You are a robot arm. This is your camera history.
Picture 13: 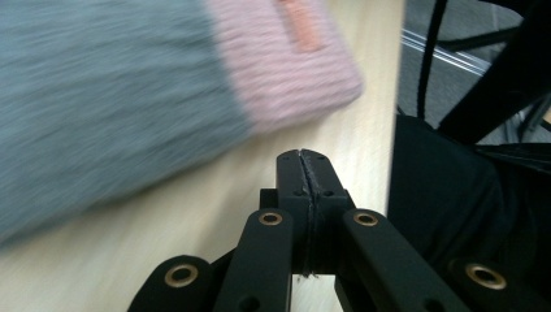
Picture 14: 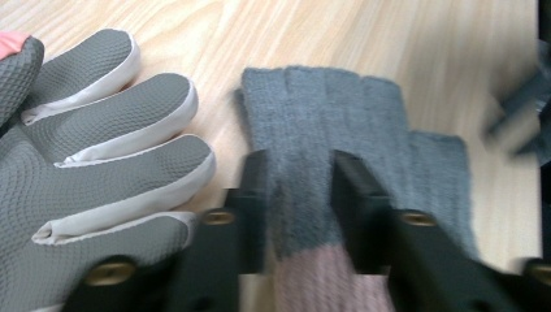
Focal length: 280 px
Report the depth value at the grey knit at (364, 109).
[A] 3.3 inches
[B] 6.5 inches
[B] 6.5 inches
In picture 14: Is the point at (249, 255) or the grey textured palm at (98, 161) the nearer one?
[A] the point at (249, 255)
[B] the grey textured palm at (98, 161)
[A] the point at (249, 255)
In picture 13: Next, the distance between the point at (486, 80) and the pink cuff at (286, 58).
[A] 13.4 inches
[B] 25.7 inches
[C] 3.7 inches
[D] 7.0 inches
[A] 13.4 inches
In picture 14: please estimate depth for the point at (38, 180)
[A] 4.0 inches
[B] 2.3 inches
[A] 4.0 inches
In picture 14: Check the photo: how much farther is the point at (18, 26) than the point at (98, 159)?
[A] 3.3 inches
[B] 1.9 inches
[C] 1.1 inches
[B] 1.9 inches
